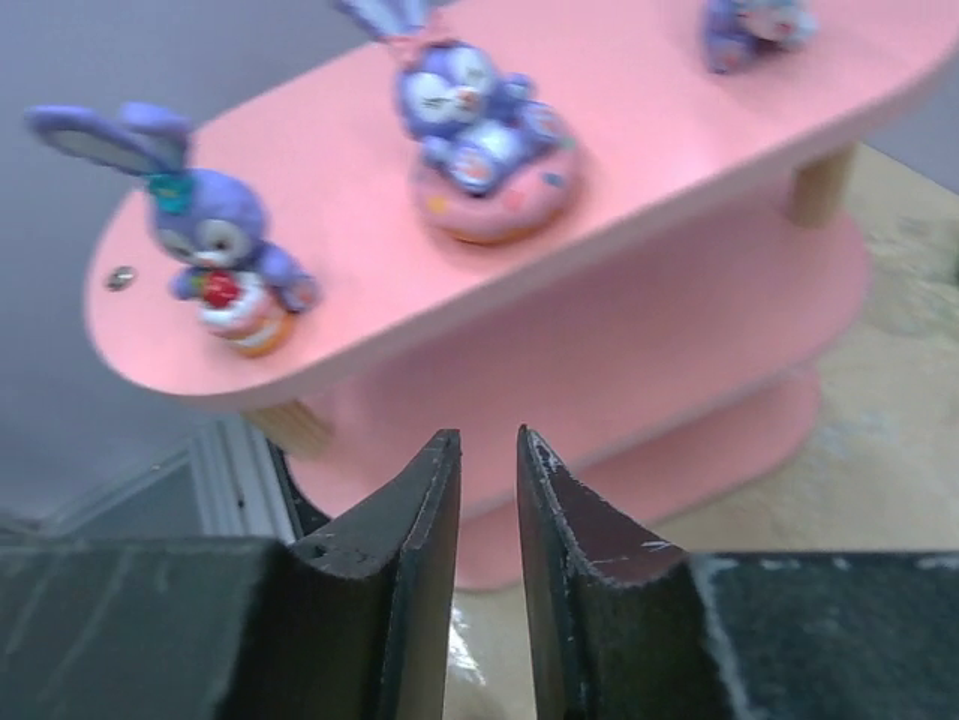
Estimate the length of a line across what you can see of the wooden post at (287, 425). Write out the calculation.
Actual size ≈ 2.9 cm
Edges: (274, 441), (305, 405)
Apparent size = √((305 - 274)² + (441 - 405)²) = 48 px
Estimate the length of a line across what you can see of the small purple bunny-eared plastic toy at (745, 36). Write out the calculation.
Actual size ≈ 3.8 cm
Edges: (705, 36), (811, 36)
Apparent size = 811 - 705 = 106 px
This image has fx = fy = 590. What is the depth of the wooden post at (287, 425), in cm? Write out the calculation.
Depth = focal length · actual size / apparent size = 590 · 2.9 / 48 = 35.6 cm
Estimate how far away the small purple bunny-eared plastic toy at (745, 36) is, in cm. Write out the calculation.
Depth = focal length · actual size / apparent size = 590 · 3.8 / 106 = 21.2 cm
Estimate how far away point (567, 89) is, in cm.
24.3
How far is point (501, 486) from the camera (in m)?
0.338
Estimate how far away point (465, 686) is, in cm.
46.7
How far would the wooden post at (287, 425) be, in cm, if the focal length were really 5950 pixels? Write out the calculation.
Depth = focal length · actual size / apparent size = 5950 · 2.9 / 48 = 359.5 cm
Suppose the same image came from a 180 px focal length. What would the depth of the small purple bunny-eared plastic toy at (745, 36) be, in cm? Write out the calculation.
Depth = focal length · actual size / apparent size = 180 · 3.8 / 106 = 6.5 cm
